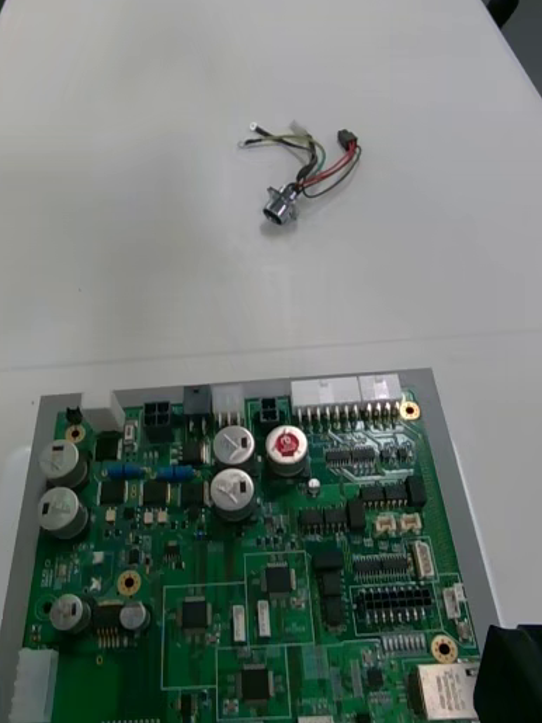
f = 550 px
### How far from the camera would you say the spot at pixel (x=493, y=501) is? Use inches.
Depth: 14.8 inches.

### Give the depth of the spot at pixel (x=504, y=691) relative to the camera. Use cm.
It's about 9.4 centimeters away.

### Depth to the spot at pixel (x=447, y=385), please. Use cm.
Its depth is about 43.2 centimeters.

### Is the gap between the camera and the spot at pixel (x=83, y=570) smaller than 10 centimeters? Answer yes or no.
No.

